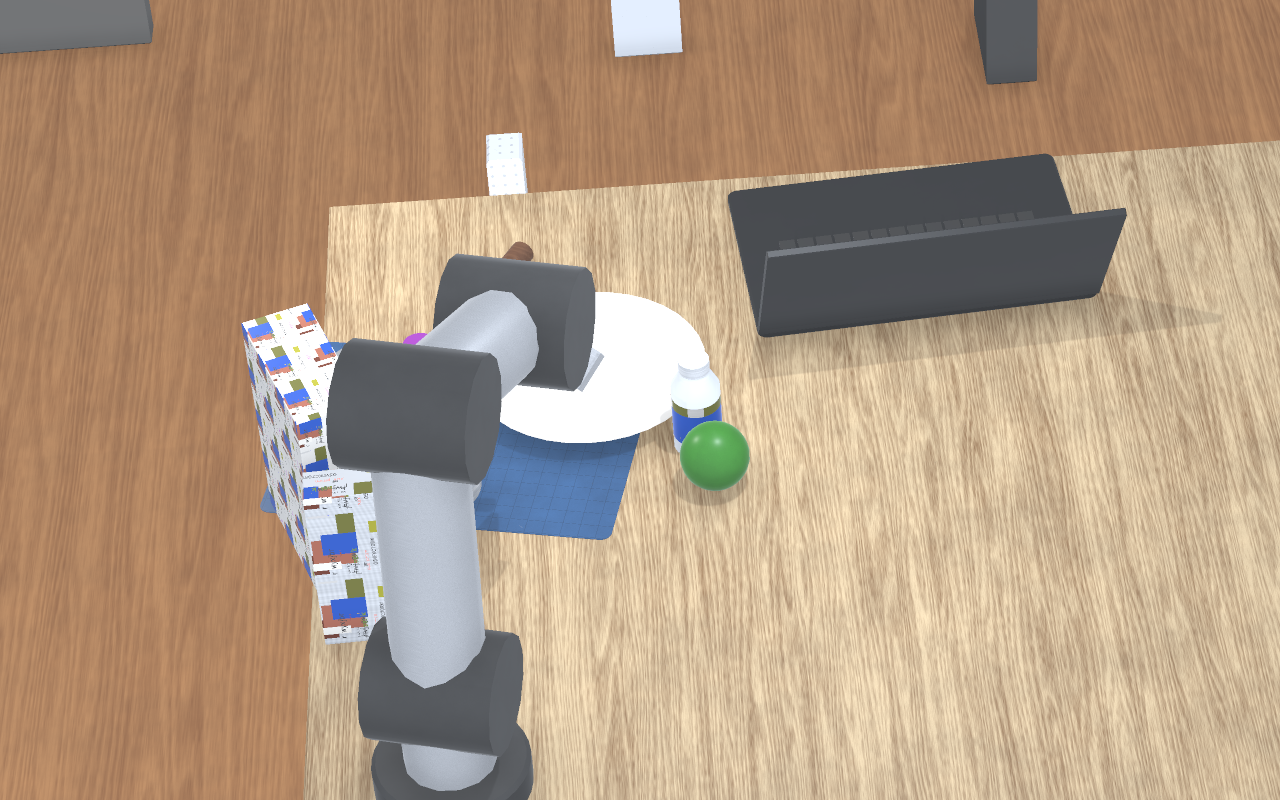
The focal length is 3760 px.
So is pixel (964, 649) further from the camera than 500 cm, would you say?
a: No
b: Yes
a
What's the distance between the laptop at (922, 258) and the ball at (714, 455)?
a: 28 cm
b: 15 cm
a
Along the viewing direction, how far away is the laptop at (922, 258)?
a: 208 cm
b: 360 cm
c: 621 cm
b
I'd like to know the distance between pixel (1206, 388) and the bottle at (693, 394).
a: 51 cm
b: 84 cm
a
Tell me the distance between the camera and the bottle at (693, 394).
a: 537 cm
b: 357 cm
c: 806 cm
b
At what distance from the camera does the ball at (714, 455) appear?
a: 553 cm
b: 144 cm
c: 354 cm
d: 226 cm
c
